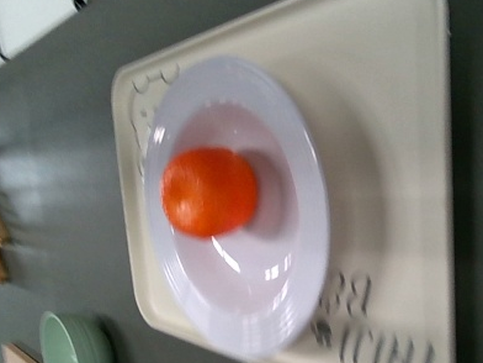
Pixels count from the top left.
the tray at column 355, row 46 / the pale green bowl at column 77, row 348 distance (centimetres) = 49
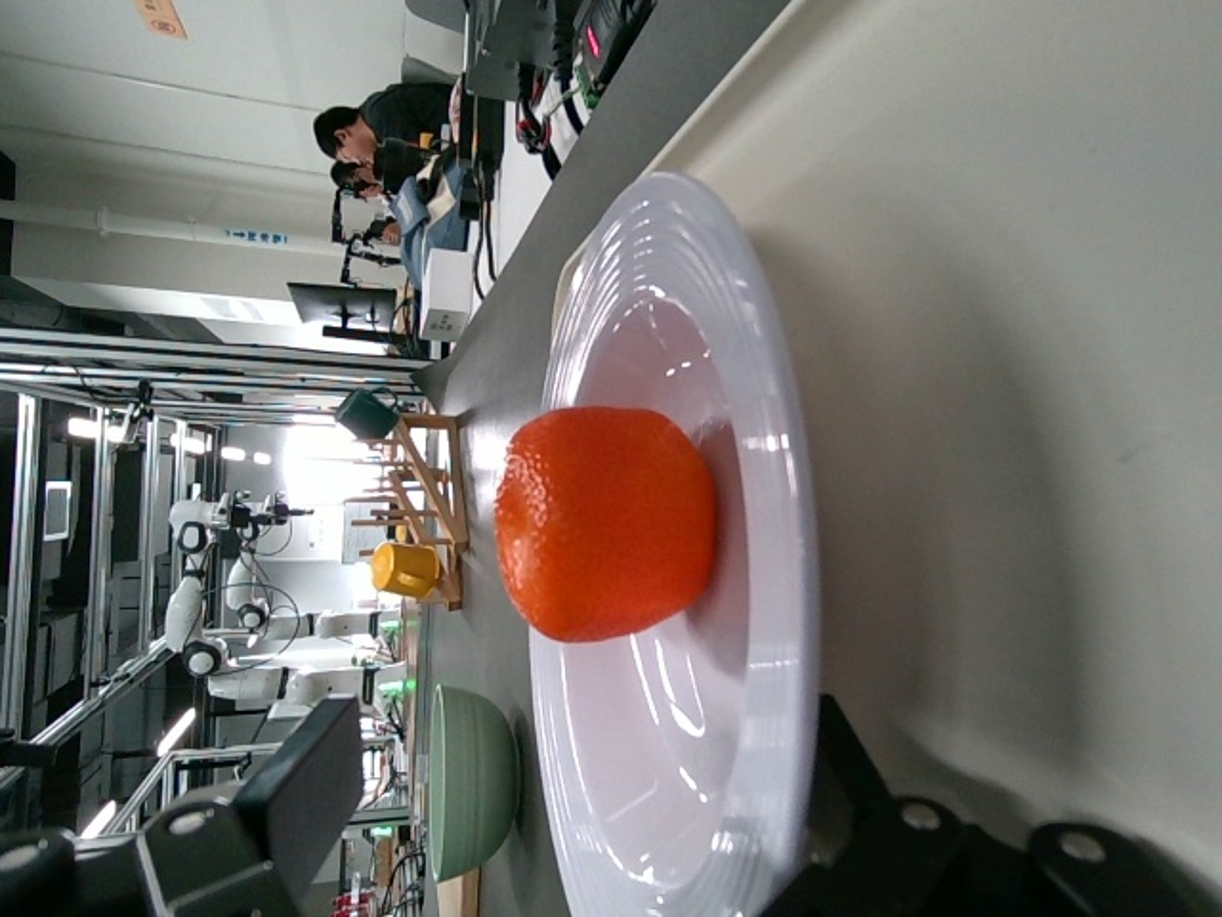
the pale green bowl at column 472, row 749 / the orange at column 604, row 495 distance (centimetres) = 38
